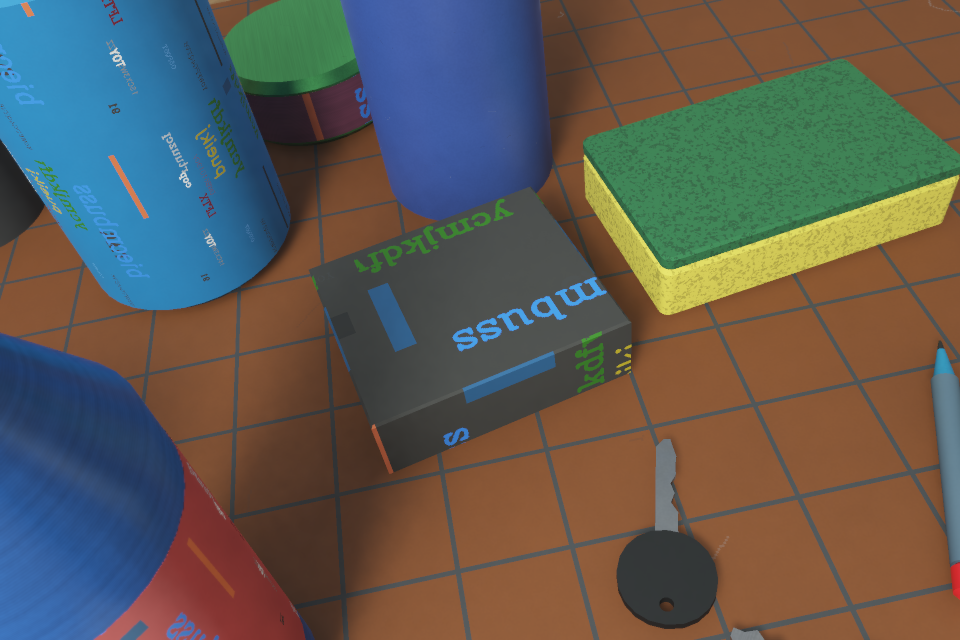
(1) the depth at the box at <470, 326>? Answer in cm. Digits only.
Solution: 27.4
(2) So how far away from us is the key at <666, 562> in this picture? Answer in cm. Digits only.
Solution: 23.9
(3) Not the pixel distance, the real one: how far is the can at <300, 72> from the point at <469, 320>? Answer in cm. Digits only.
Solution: 16.6
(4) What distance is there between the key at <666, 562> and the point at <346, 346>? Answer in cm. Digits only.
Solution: 11.9
